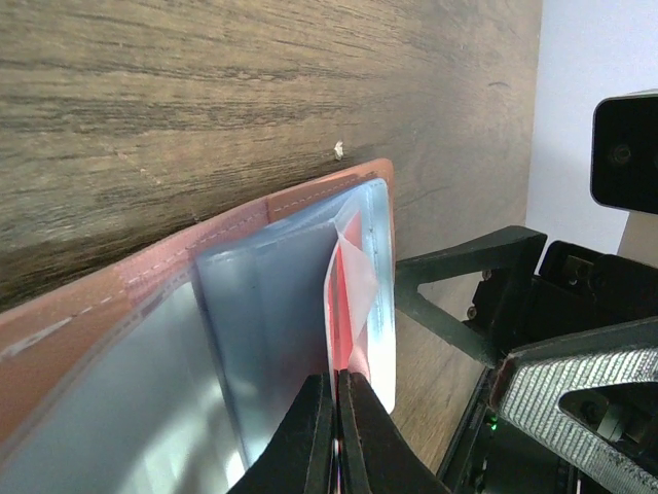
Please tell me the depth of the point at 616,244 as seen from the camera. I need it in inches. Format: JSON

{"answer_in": 20.3}

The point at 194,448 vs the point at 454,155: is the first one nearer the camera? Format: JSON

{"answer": true}

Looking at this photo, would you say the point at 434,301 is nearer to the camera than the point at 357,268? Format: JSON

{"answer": false}

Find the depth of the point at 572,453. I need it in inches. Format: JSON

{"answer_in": 4.0}

